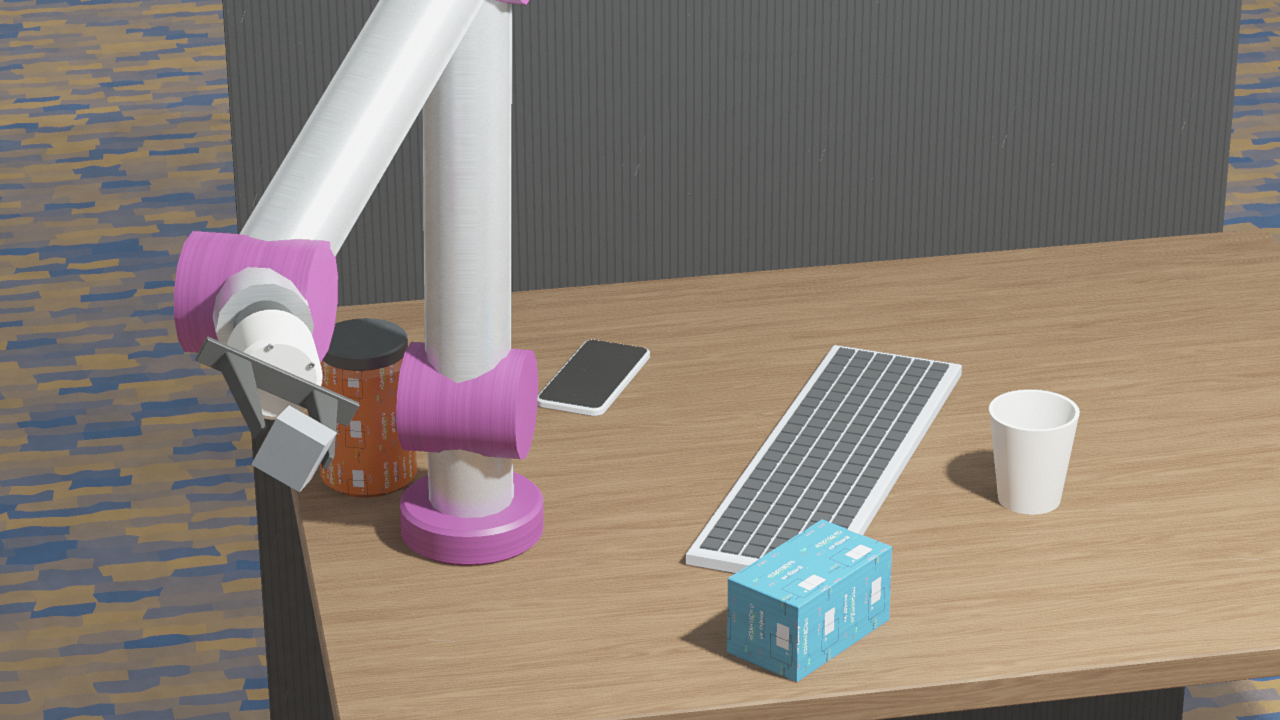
<question>Which of the keyboard at pixel (828, 454) and the block at pixel (294, 448) is the camera farther from?</question>
<answer>keyboard</answer>
<question>What's the camera's distance to point (422, 381) in feet? A rough figure will do. Just the number.</question>
<answer>9</answer>
<question>Find the depth of the cup at pixel (1032, 448). Give it in feet. A rough figure will do. Just the number.</question>
<answer>9</answer>
<question>Okay, point (518, 553) versus point (60, 149): which one's closer to the camera?</question>
<answer>point (518, 553)</answer>
<question>Who is nearer to the camera, point (1205, 140) or the box at pixel (808, 600)?</question>
<answer>box at pixel (808, 600)</answer>
<question>Of point (132, 207) and point (367, 121), which is a longer way from the camera?</question>
<answer>point (132, 207)</answer>
<question>Give me the depth of point (83, 23). Give it in feet. A rough figure will do. Just the number.</question>
<answer>20</answer>
